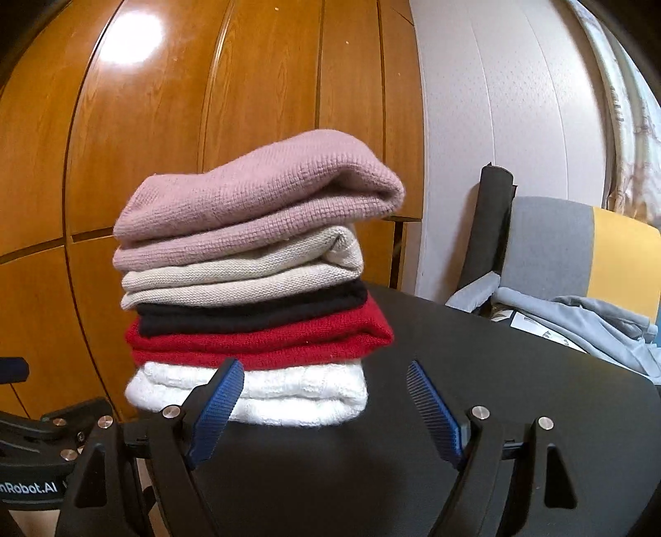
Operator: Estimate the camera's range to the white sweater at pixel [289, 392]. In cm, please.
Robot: 19.5cm
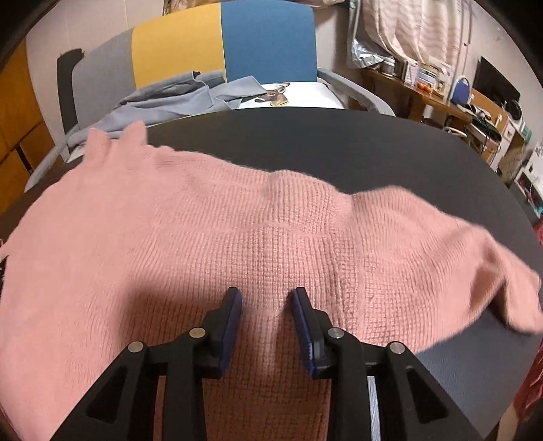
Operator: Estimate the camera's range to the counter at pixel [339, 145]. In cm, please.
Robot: 22.8cm
